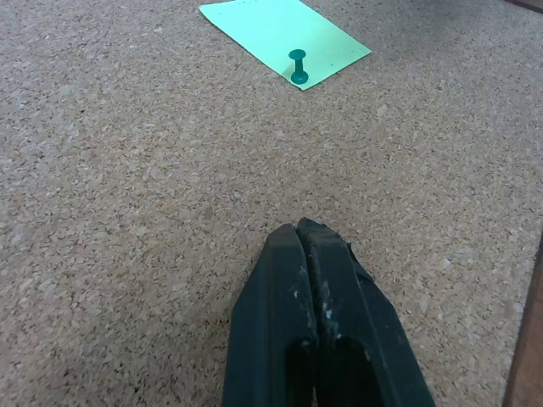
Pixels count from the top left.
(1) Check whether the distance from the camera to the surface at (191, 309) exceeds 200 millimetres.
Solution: No.
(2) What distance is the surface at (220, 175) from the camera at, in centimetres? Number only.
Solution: 11.6
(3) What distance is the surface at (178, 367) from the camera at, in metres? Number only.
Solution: 0.084
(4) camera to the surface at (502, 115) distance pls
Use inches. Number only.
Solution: 5.7
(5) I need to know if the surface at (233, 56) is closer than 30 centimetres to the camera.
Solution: Yes.
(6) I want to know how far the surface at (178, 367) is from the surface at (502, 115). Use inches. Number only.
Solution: 6.3
